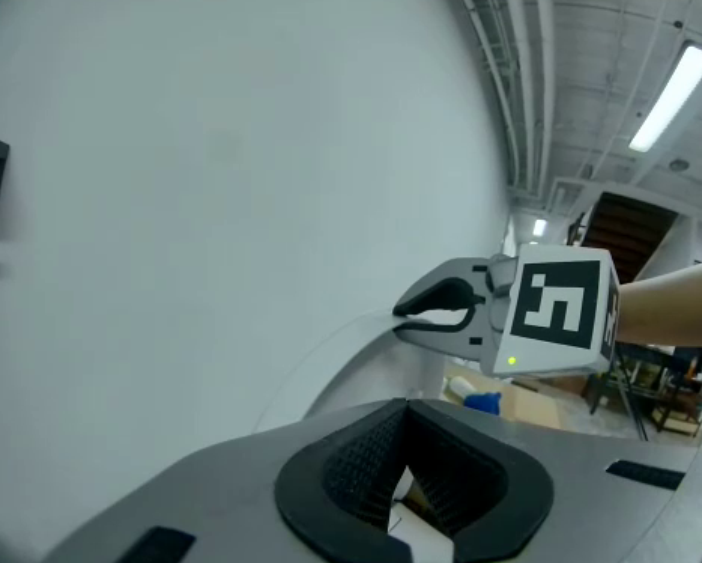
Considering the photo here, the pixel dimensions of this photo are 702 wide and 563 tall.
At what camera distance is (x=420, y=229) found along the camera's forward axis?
1036mm

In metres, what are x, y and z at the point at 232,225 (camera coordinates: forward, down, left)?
(0.459, -0.115, 0.248)

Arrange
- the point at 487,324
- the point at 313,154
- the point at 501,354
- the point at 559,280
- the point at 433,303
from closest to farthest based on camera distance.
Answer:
the point at 559,280 → the point at 501,354 → the point at 487,324 → the point at 433,303 → the point at 313,154

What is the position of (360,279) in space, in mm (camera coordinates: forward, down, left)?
(803, -8, -31)

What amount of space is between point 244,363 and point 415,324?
0.495 meters

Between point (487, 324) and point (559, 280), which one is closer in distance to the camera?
point (559, 280)

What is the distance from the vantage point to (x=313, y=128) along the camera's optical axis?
51.9 centimetres

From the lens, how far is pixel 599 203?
2.036 meters

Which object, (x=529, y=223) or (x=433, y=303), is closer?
(x=433, y=303)

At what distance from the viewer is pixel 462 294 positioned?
20.3cm

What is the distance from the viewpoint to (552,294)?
102 mm

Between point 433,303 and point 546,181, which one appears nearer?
point 433,303

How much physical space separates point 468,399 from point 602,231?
409.2 cm

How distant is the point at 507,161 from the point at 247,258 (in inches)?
124.23

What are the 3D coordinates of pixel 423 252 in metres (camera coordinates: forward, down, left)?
(1.115, -0.153, -0.363)

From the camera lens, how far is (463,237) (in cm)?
156.5

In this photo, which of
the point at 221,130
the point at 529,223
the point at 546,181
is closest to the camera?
the point at 221,130

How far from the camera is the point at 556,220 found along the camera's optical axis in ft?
10.852

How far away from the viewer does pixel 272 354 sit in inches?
23.68

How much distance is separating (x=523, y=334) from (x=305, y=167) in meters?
0.576

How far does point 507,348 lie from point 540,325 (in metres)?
0.026

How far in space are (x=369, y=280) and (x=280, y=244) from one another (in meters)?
0.388

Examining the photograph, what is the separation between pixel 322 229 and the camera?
0.631m
